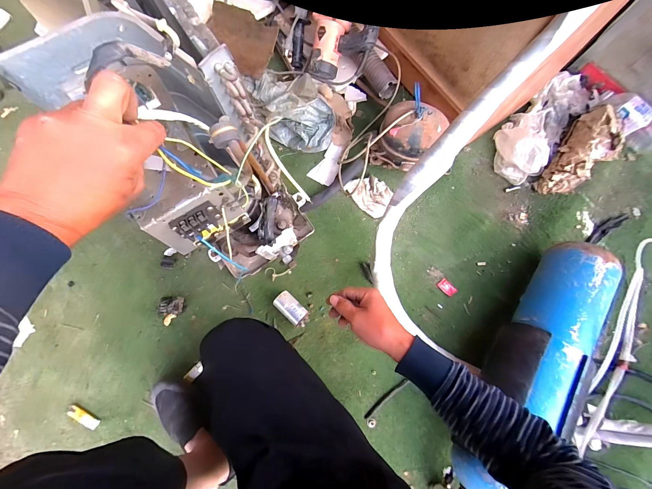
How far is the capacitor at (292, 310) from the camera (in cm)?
75.3
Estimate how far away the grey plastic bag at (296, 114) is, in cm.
85.4
